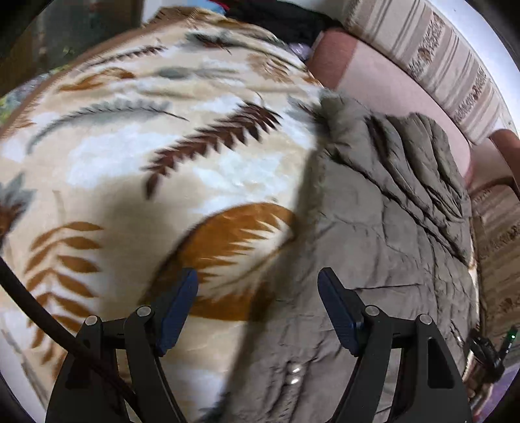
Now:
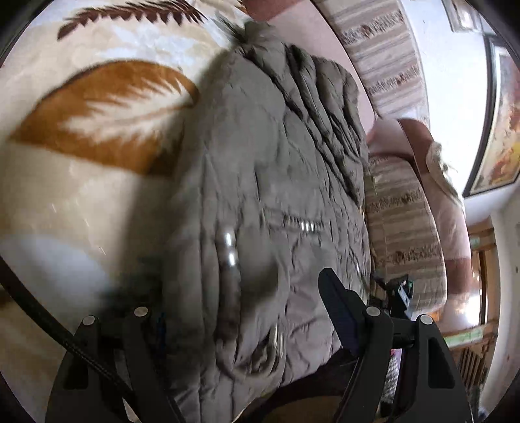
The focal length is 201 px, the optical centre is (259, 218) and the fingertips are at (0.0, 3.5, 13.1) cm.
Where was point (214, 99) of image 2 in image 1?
[307, 243]
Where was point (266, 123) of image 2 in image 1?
[364, 241]
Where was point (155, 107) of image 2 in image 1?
[260, 255]
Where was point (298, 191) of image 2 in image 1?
[394, 298]
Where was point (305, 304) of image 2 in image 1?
[389, 396]
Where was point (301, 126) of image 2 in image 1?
[400, 215]
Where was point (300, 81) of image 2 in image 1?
[390, 167]
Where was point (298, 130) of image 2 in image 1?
[398, 223]
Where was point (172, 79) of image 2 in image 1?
[269, 217]
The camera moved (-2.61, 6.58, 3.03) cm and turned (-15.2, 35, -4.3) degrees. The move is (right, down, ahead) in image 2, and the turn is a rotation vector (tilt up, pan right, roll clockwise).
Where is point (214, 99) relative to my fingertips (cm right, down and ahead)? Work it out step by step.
In image 1: (307, 243)
Lens distortion: too large to triangulate
Depth by eye ≈ 12.0 cm
Right of the camera ≈ -3.2 cm
Down from the camera ≈ -8.3 cm
From the fingertips = (right, down, depth) - fingertips = (-3.2, -8.3, 12.0) - (0.0, 3.5, 13.1) = (-3.2, -11.8, -1.1) cm
Between the fingers? no
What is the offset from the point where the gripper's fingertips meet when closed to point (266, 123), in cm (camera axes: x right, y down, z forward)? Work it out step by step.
In image 1: (364, 241)
Lens distortion: too large to triangulate
Depth by eye ≈ 17.8 cm
Right of the camera ≈ 0.7 cm
Down from the camera ≈ -9.1 cm
From the fingertips = (right, down, depth) - fingertips = (0.7, -9.1, 17.8) - (0.0, 3.5, 13.1) = (0.7, -12.6, 4.7) cm
Between the fingers? no
